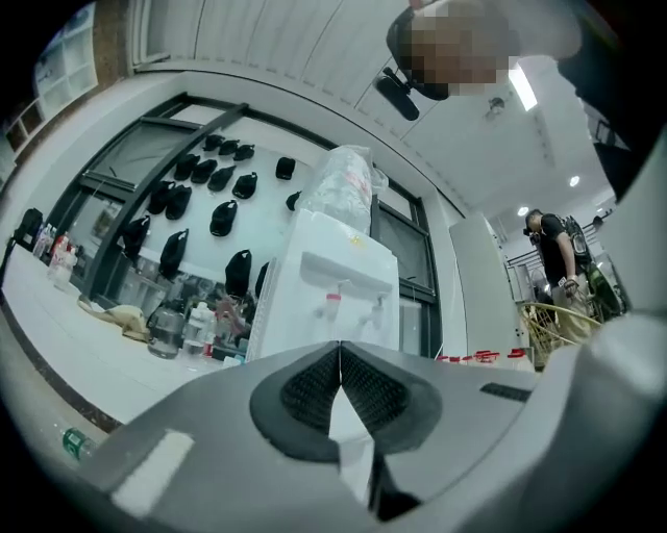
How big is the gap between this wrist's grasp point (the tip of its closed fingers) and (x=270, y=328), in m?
0.14

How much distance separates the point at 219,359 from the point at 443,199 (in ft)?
9.57

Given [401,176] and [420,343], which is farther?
[401,176]

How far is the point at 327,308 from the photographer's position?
249 millimetres

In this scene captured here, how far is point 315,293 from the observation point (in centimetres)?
29.2

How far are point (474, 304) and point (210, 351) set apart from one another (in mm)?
1860

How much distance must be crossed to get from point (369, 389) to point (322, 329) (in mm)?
216

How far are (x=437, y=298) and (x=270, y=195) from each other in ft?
5.89

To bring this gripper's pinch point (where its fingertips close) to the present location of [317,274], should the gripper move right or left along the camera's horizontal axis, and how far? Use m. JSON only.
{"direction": "left", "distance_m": 0.043}

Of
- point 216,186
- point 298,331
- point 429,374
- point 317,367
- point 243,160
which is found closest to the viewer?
point 429,374

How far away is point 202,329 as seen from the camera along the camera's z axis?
0.42 meters

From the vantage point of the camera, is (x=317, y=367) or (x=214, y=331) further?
(x=214, y=331)

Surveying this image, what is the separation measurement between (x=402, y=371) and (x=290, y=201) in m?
1.16

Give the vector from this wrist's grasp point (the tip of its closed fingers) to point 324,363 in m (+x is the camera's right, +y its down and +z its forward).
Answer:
(-0.014, 0.005, -0.026)

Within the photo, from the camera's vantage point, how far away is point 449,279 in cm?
140.4

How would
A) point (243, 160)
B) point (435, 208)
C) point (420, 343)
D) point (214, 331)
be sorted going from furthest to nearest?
point (435, 208), point (420, 343), point (243, 160), point (214, 331)

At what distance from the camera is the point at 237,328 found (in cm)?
75.6

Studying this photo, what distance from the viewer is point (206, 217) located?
781mm

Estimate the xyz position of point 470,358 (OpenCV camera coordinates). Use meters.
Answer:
(0.705, 0.491, 0.596)

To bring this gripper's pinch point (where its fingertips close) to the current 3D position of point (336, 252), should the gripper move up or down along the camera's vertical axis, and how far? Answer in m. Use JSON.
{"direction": "up", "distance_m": 0.078}

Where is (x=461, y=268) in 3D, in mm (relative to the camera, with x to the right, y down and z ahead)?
(1257, 32, 1329)

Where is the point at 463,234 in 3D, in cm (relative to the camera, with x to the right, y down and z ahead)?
(135.5, -32.0, 138.5)

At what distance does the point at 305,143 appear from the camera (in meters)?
1.44

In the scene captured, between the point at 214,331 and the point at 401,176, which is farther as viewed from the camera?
the point at 401,176

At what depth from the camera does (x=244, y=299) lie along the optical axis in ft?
2.53

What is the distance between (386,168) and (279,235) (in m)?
1.68

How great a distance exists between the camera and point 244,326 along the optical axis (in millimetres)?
771
